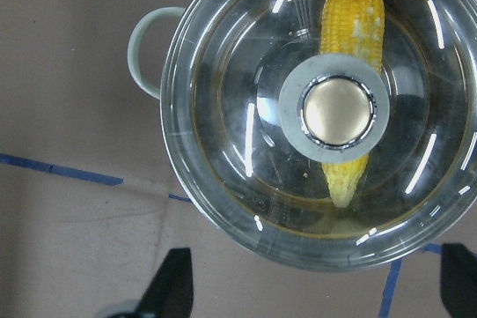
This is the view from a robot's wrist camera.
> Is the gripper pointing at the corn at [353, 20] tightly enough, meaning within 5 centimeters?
No
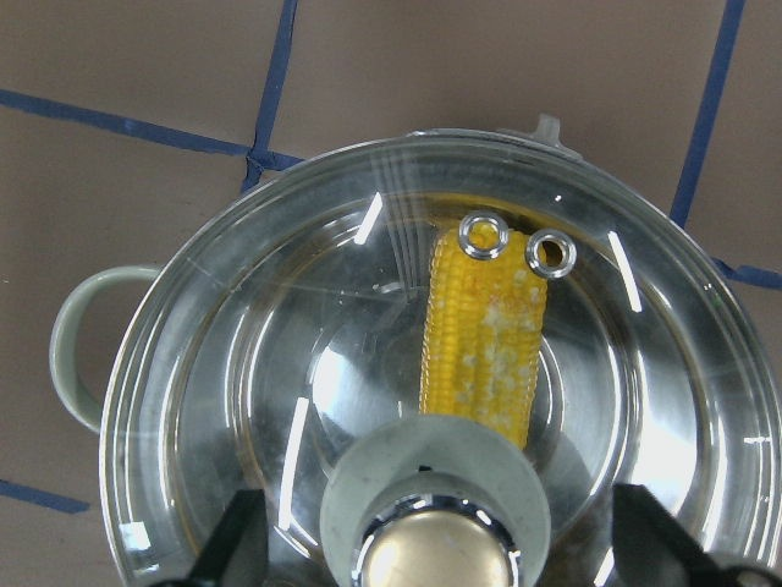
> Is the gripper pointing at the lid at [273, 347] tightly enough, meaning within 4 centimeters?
No
